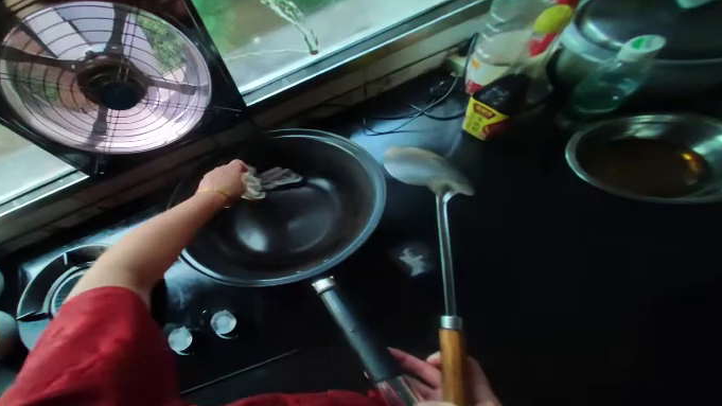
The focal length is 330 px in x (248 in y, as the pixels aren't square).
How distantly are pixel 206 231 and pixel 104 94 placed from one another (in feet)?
1.016

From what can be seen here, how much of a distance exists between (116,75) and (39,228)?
0.529 m

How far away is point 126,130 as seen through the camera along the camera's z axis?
0.490 m

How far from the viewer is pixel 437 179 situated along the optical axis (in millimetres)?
366

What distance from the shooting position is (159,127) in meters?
0.521

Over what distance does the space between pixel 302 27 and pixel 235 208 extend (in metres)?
0.404

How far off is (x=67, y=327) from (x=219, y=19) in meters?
4.429

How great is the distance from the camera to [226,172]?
0.450 metres

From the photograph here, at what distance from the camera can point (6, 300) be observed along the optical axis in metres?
0.535

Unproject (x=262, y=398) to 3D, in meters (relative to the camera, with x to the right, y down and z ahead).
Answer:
(-0.061, 0.170, 0.203)

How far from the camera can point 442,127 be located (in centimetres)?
75.4

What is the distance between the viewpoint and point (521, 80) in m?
0.576

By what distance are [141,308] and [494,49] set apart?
0.686m

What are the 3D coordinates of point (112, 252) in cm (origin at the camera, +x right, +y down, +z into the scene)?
(-22.2, 6.0, 25.3)

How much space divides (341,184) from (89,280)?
14.68 inches

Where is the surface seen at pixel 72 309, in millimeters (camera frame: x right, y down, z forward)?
(-205, 104, 189)

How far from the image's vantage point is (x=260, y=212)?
59.9 cm

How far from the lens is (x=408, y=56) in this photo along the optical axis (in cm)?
72.8
